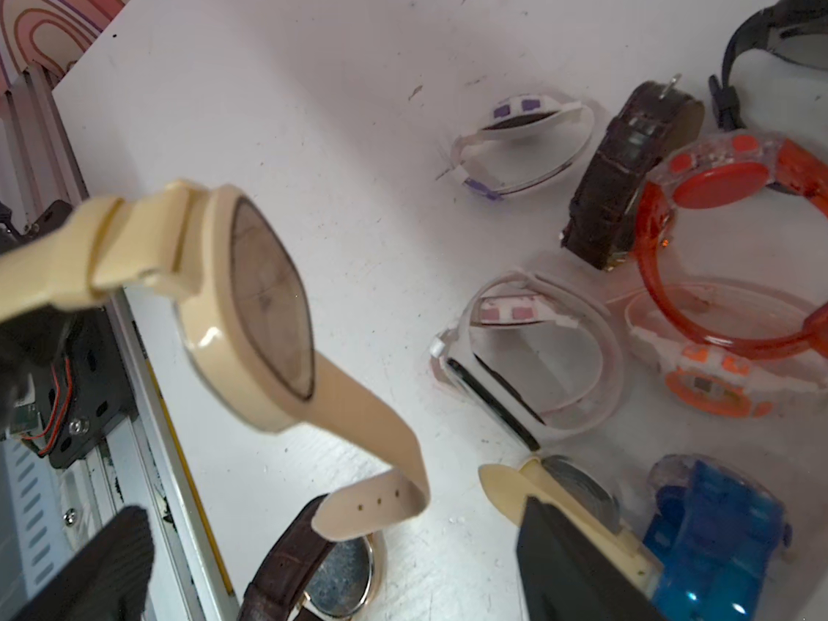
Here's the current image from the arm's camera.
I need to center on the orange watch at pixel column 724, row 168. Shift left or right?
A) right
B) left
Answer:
A
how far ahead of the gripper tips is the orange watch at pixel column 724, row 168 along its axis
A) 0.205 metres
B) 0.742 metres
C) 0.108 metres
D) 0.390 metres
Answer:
C
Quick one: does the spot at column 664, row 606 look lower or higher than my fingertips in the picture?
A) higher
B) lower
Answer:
B
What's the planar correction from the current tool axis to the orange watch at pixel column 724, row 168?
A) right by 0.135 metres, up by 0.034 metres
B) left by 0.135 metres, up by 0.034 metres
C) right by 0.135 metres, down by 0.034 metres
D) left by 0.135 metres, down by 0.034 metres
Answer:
A
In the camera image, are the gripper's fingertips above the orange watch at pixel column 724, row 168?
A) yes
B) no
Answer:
B
